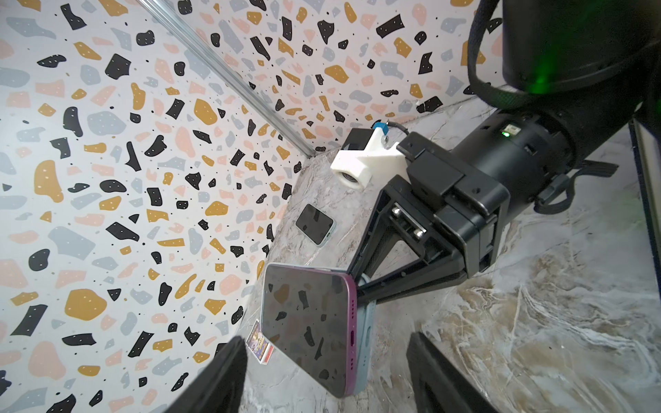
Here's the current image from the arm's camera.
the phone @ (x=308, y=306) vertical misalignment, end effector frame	2 inches down.
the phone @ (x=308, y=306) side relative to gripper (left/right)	Left.
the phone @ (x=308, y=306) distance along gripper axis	3 inches.
